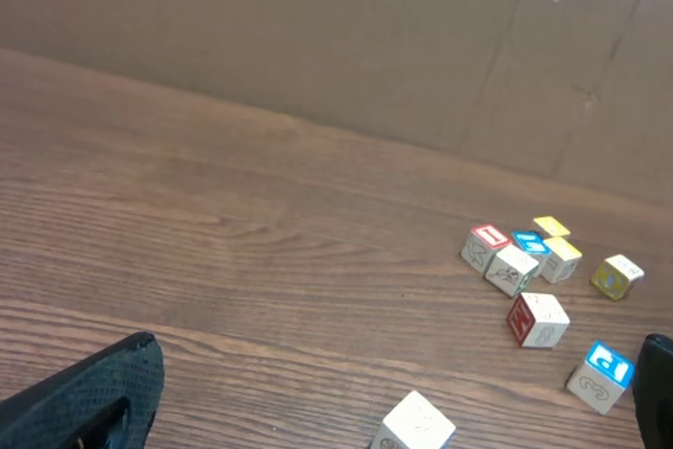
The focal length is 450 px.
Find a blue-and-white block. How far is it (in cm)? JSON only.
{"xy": [599, 381], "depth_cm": 30.4}
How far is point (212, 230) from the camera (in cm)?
36.4
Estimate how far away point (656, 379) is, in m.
0.08
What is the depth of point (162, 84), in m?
0.58
